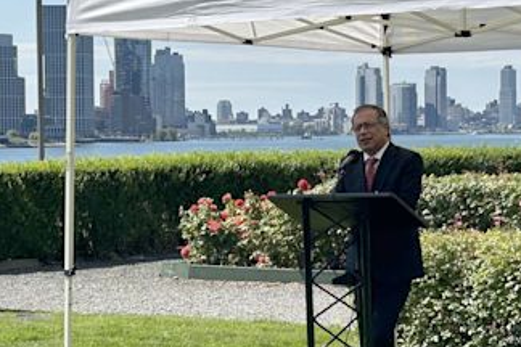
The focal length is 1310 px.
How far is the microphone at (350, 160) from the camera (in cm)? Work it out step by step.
Edges: (359, 151), (337, 175)
Real span across the view ≈ 18.4 cm
Span in pixels = √((359 − 337)² + (175 − 151)²) = 33 px
Depth = focal length × real span ÷ span in pixels = 1310 × 18.4 ÷ 33 = 730.4 cm
